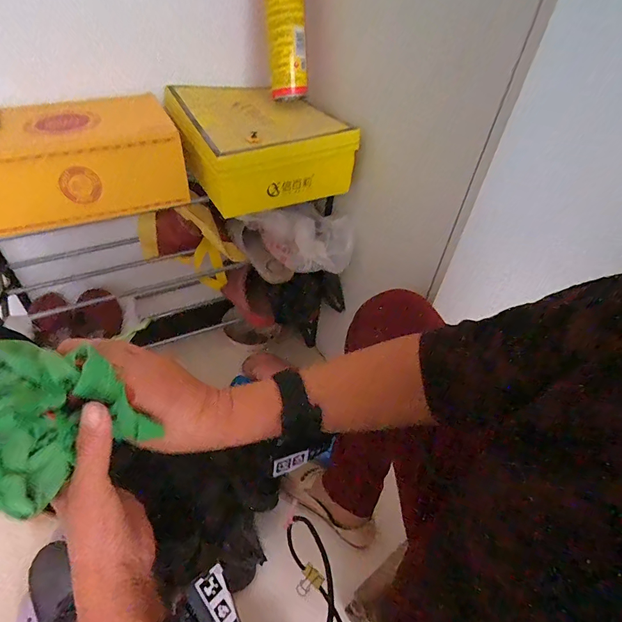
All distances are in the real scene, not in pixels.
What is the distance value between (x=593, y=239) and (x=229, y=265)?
59.5cm

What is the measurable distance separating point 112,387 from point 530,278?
486mm

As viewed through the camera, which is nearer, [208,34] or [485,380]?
[485,380]

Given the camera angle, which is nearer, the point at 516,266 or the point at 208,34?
the point at 516,266

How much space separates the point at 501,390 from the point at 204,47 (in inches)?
38.25

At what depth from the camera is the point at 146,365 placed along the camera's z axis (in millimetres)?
292

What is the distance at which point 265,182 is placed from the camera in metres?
0.704

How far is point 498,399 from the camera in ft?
1.130

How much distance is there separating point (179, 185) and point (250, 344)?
48.2cm

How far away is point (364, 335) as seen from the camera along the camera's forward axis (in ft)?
1.945

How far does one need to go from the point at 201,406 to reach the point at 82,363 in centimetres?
9.7

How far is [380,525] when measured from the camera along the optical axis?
678mm

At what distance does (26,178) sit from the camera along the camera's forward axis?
497mm

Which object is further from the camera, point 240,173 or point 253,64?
point 253,64

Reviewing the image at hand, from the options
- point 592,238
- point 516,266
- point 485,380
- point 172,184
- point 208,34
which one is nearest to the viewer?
point 485,380

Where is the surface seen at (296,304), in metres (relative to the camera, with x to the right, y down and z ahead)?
(-0.038, -0.012, 0.895)

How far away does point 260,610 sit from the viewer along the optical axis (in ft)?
2.056

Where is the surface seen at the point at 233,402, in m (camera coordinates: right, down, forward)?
(-0.068, 0.081, 0.320)

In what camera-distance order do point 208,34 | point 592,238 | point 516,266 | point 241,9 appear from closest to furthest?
point 592,238
point 516,266
point 241,9
point 208,34

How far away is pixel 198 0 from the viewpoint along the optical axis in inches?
32.15

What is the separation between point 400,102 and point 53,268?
765mm

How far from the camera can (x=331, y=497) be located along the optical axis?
72.4cm

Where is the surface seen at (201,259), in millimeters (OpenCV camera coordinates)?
(-236, -107, 794)
